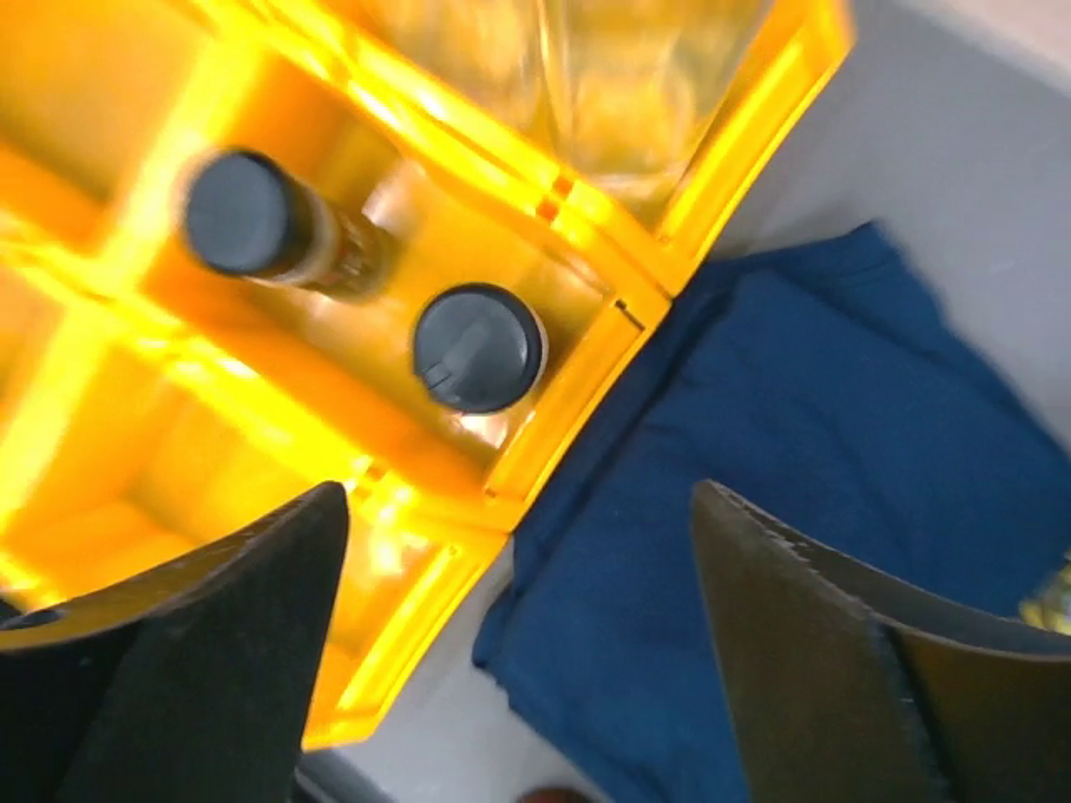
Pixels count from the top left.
Query: To pick up the black cap at [477, 342], how wide is it across? Give it in m.
Result: about 0.040 metres
Query: The black-capped bottle at [255, 225] less wide than 0.08 metres?
Result: yes
Query: How far off is the black-capped bottle at [255, 225] from whoever took this picture? Give it in m.
Result: about 0.202 metres
